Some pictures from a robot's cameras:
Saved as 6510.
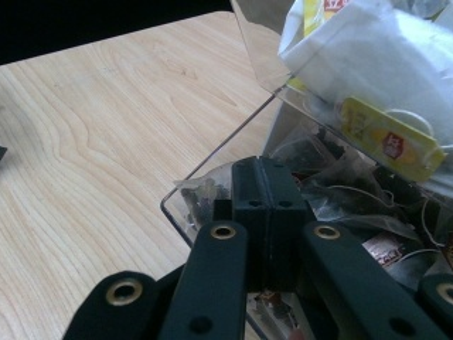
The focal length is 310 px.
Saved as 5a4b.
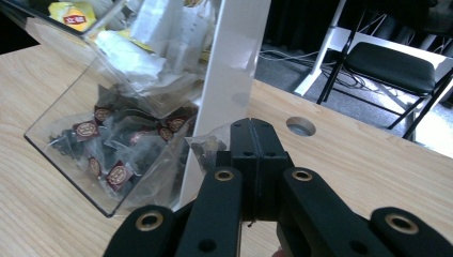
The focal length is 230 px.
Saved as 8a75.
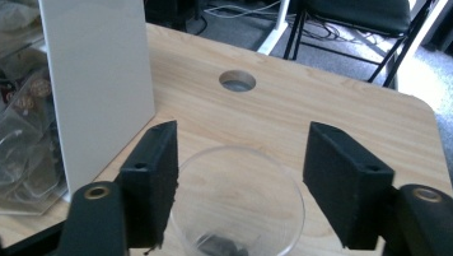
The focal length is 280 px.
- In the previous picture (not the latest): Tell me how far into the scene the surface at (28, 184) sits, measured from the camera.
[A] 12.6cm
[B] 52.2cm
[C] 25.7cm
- C
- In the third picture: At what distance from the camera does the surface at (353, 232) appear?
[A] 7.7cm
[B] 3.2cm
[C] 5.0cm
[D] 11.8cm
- A
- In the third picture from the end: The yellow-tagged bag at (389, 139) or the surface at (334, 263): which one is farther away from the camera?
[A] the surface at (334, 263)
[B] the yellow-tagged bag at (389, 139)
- B
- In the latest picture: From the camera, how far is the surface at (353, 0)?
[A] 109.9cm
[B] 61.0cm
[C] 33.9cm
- A
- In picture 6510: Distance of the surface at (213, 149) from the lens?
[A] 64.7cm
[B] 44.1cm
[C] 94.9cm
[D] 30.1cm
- D
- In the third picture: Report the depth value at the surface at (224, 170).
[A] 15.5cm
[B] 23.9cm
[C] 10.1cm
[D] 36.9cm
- B
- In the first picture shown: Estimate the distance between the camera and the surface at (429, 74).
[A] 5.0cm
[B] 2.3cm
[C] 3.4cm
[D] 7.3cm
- D
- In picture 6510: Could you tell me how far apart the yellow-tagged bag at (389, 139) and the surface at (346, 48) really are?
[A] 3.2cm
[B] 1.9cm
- A
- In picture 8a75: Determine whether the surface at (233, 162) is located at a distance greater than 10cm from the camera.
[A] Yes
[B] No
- A
